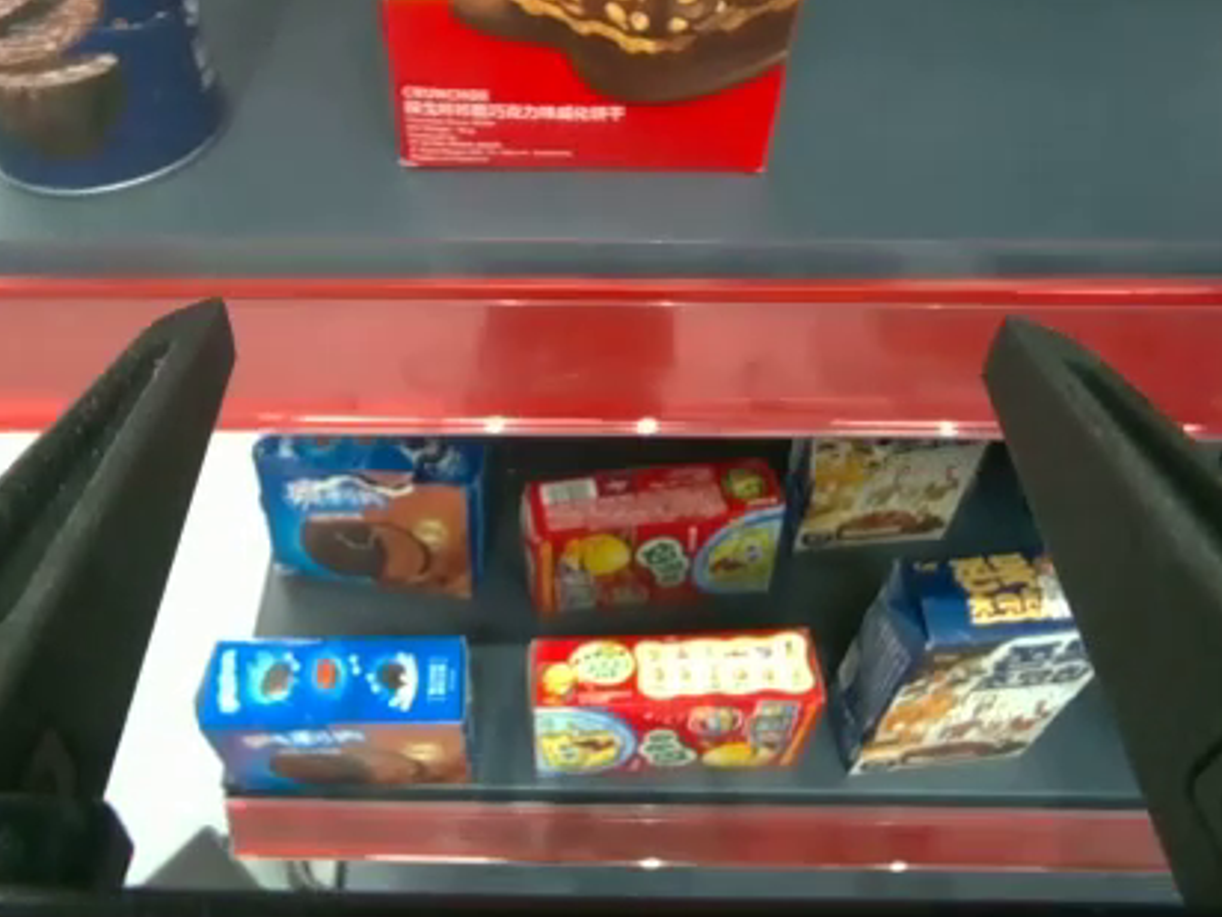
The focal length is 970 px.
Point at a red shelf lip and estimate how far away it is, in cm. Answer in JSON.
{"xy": [769, 360], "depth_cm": 24.6}
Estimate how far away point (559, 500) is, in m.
0.58
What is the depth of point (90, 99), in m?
0.24
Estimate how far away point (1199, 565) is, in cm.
8.7
